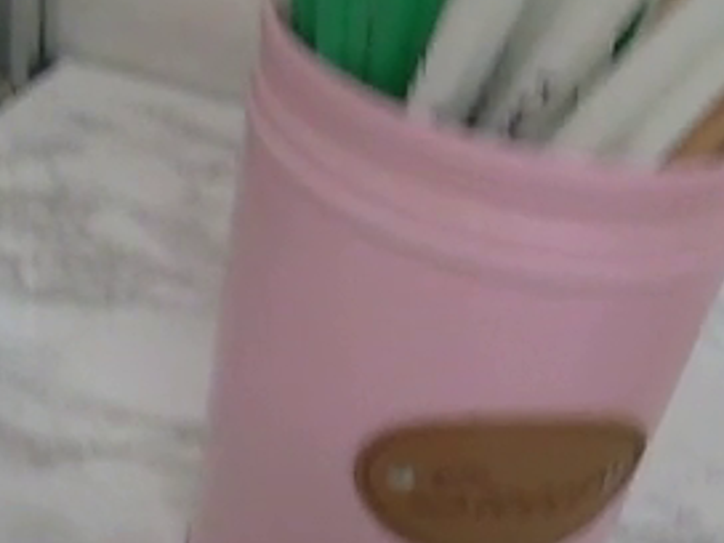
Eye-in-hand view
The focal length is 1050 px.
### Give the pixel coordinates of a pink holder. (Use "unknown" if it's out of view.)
[459, 443]

